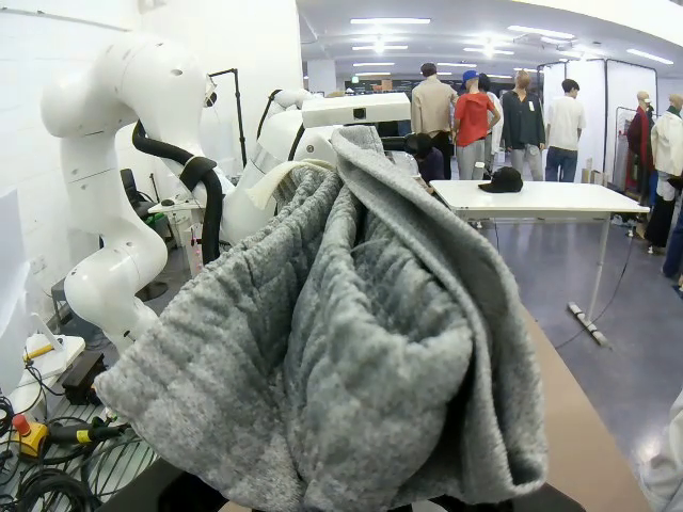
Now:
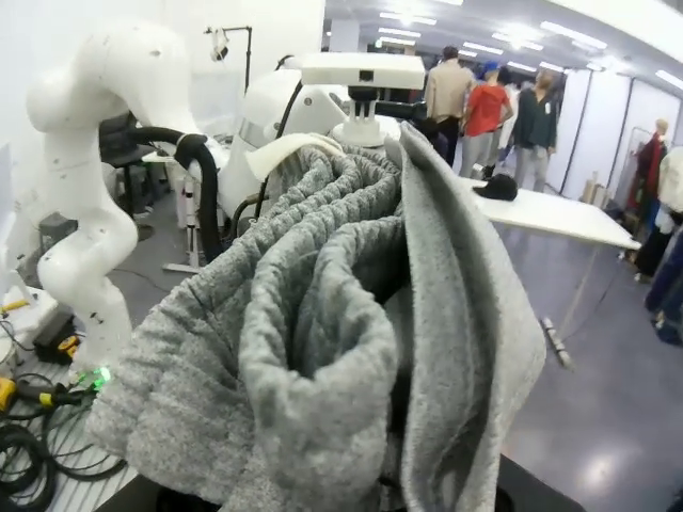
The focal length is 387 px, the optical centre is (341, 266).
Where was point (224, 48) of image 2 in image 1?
[213, 93]
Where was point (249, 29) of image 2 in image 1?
[234, 71]
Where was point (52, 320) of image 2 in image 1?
[81, 362]
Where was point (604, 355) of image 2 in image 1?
[636, 328]
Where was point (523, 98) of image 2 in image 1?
[506, 101]
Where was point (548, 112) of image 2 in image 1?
[532, 110]
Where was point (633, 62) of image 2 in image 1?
[602, 46]
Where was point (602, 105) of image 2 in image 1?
[582, 93]
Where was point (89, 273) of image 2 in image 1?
[119, 286]
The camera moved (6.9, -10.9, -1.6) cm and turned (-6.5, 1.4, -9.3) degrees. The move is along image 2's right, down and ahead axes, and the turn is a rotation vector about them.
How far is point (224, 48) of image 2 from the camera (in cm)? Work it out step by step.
In image 1: (213, 93)
Lens distortion: too large to triangulate
Depth ≈ 218.5 cm
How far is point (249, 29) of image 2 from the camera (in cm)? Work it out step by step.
In image 1: (234, 71)
Lens distortion: too large to triangulate
Depth ≈ 207.5 cm
